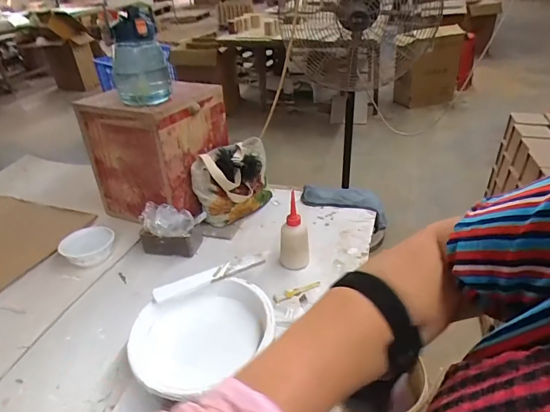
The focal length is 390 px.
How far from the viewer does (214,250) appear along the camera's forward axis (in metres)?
0.908

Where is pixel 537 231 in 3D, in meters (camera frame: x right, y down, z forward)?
(0.153, 0.015, 0.227)

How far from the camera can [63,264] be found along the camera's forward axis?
0.846 metres

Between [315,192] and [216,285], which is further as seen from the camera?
[315,192]

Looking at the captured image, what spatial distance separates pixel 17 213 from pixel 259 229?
25.58 inches

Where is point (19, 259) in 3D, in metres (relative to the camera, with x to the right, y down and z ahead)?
(-0.580, 0.122, 0.882)

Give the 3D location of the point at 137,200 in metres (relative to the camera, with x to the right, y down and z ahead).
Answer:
(-0.335, -0.014, 0.949)

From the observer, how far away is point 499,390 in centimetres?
19.9

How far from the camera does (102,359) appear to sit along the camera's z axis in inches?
26.11

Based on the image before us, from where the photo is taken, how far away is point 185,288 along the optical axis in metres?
0.667

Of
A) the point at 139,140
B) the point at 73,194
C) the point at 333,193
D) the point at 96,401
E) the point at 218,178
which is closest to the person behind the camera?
the point at 96,401

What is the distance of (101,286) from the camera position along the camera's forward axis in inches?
32.23

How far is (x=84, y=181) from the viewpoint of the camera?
4.166ft

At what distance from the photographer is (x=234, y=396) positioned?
232mm

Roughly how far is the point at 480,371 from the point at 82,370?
634 millimetres

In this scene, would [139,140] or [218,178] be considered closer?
[139,140]

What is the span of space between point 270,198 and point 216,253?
26.1cm

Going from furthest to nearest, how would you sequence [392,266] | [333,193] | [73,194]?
[73,194], [333,193], [392,266]

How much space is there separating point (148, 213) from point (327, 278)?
1.338 ft

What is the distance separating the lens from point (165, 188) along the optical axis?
0.881 meters

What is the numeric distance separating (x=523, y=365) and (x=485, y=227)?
0.309 ft

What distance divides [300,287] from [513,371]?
1.921 ft

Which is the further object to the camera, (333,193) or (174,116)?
(333,193)
